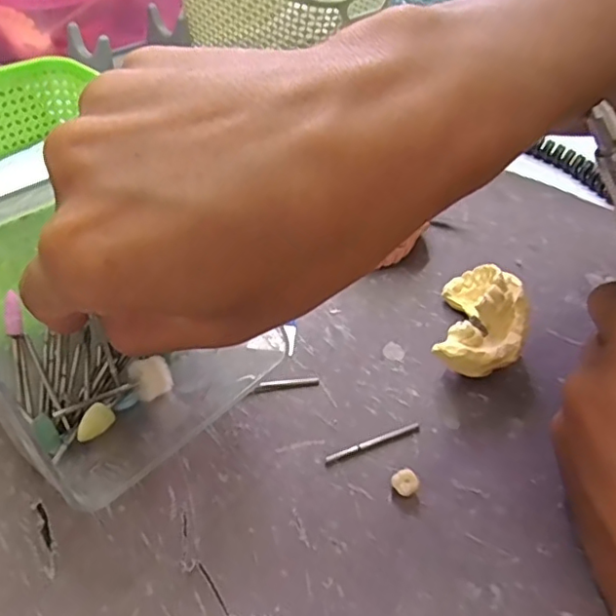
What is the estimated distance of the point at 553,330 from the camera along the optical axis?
302mm

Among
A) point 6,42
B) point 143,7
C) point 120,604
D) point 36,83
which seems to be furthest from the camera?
point 143,7

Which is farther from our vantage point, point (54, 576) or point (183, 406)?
point (183, 406)

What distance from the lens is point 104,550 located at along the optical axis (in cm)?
19.2

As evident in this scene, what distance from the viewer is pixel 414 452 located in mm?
236

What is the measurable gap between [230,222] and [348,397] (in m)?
0.14

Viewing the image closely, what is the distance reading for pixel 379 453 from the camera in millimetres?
234

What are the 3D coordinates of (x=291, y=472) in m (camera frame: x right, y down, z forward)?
(-0.006, 0.063, 0.223)

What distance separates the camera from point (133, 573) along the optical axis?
0.616ft

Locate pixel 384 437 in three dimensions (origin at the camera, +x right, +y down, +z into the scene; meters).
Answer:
(0.031, 0.053, 0.240)

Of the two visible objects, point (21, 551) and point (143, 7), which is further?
point (143, 7)

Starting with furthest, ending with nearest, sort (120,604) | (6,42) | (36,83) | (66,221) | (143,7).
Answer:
(143,7)
(6,42)
(36,83)
(120,604)
(66,221)

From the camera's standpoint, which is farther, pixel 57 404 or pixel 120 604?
pixel 57 404

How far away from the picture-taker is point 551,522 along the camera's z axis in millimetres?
222

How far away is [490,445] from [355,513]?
2.68 inches

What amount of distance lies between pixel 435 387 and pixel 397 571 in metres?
0.09

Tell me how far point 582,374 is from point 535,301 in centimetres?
11.2

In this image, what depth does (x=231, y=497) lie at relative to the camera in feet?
0.70

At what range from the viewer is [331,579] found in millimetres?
196

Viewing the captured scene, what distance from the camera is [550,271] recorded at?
0.34 metres

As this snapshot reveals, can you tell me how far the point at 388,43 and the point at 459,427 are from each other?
0.16m

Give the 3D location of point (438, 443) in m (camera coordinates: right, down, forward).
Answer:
(0.053, 0.056, 0.242)

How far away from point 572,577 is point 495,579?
0.092ft
